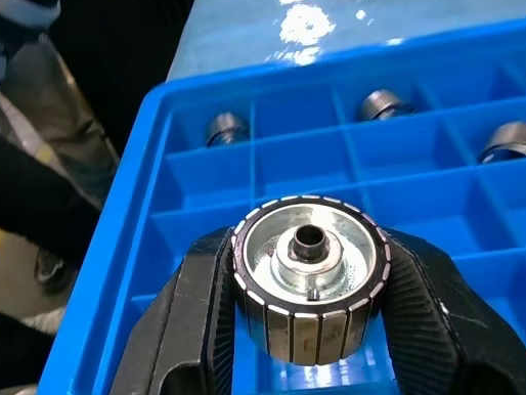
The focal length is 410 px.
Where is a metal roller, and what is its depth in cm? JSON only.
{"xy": [311, 257], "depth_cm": 8.1}
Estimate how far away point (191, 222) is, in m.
0.195
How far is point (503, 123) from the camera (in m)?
0.219
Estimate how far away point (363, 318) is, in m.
0.081
